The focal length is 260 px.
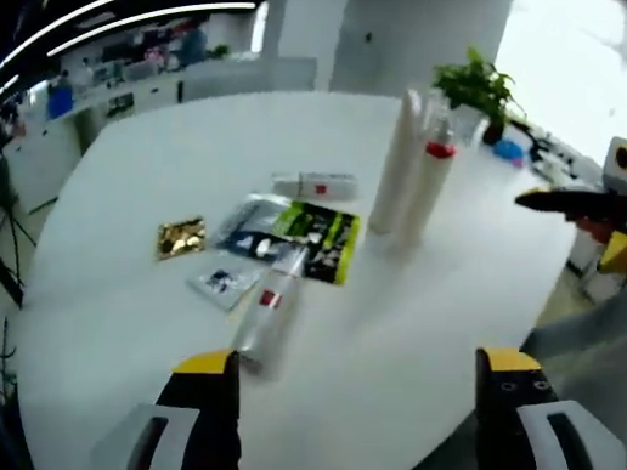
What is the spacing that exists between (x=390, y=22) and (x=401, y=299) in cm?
323.3

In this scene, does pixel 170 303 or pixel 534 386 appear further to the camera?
pixel 170 303

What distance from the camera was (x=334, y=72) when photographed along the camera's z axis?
3.012 metres

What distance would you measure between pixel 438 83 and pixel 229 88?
3.032ft

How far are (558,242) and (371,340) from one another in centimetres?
48.1

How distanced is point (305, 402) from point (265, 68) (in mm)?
1330

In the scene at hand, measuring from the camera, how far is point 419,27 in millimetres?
1900

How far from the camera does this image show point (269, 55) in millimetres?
2213

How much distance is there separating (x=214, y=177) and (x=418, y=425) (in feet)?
1.372

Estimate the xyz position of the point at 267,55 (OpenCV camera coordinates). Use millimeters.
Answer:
(-551, -1894, 2226)

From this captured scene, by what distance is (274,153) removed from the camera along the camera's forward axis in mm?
477

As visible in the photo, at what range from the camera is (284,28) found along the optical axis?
1905 millimetres

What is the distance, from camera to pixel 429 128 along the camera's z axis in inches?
8.27

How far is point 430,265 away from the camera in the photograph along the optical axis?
0.281 m

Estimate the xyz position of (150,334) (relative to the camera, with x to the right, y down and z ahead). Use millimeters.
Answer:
(-152, 87, 187)

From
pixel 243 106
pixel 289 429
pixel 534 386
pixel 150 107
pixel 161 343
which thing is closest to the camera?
pixel 534 386

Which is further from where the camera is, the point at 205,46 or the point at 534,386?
the point at 205,46

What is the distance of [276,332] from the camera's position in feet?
0.620

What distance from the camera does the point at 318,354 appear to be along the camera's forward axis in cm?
19.5

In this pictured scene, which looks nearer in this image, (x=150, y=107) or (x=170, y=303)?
(x=170, y=303)

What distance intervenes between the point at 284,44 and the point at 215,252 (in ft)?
8.527

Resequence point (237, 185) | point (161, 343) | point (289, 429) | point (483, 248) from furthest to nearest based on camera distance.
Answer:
point (237, 185)
point (483, 248)
point (161, 343)
point (289, 429)

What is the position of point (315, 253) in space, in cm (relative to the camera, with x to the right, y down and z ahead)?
(0.2, 2.0, 27.9)
